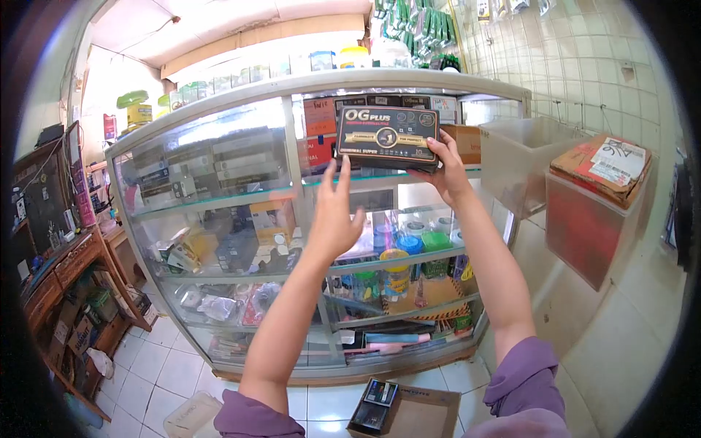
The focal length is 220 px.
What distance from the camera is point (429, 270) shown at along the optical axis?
76.1cm

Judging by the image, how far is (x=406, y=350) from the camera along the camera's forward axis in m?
0.728

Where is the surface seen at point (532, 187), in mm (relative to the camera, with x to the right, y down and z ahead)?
(302, -48, 286)

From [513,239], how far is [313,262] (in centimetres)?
59.9

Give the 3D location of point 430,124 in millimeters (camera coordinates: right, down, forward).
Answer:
(125, -150, 326)

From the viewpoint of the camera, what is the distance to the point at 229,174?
51.6 centimetres

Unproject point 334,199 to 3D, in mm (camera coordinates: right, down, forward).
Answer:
(-27, -24, 317)

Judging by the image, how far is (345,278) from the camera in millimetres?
794

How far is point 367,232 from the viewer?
2.658 ft

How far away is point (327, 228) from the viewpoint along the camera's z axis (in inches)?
11.76

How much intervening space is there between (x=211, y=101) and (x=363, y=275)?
2.170 ft

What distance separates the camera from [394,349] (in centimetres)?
73.2

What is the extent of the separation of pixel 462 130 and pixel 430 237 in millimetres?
418

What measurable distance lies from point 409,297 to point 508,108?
2.751ft

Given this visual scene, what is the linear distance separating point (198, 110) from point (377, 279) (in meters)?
0.705

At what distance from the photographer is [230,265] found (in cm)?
54.8

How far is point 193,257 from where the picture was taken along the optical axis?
560mm
